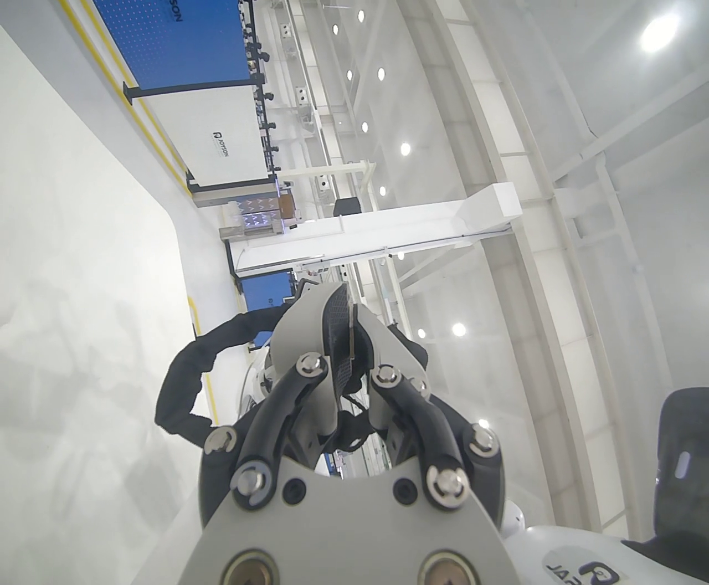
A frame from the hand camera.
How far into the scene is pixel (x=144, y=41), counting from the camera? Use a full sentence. The z-distance from the camera to pixel (x=144, y=41) is 66.9 inches.
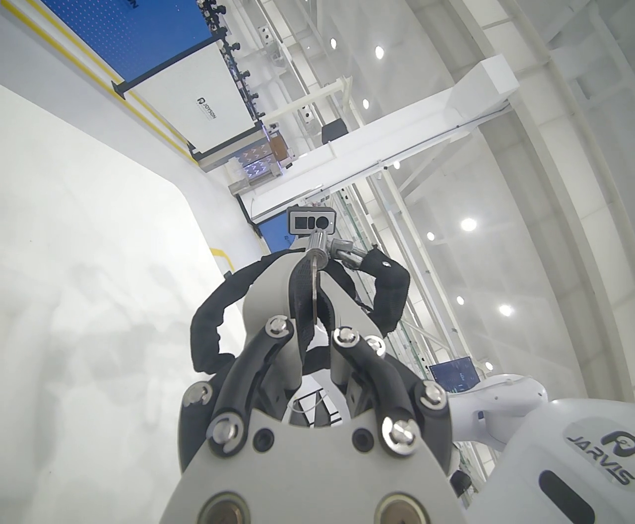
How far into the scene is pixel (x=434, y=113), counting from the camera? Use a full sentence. The z-distance from the camera to pixel (x=434, y=113) is 140.6 inches.
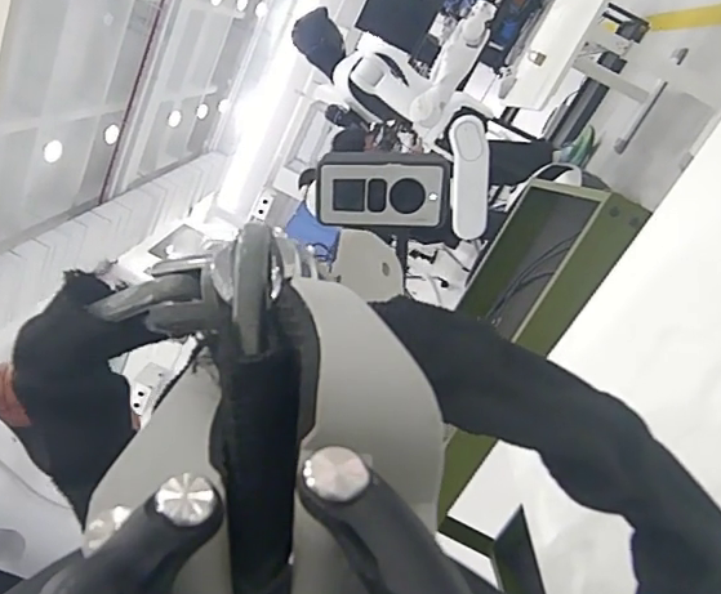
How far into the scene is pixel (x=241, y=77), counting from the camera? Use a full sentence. The z-distance from the camera to pixel (x=241, y=77) is 232.5 inches.
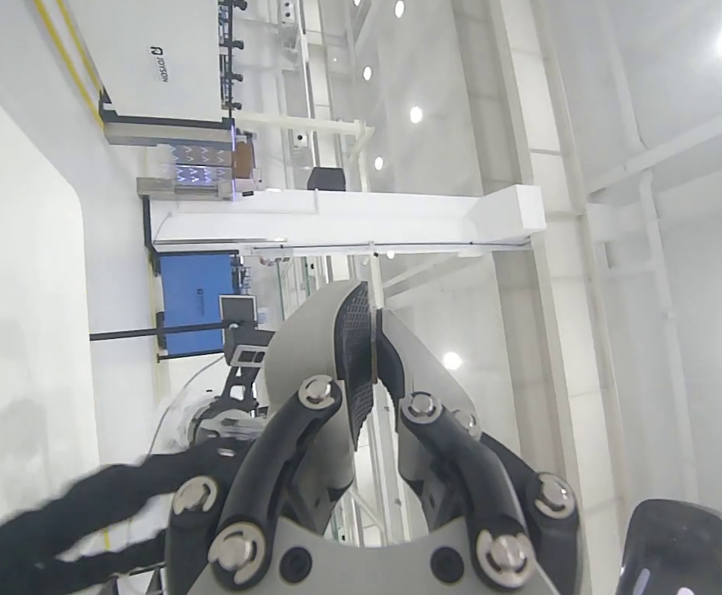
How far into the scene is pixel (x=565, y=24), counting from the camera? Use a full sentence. The z-distance from the camera to pixel (x=565, y=24) is 164.8 inches.
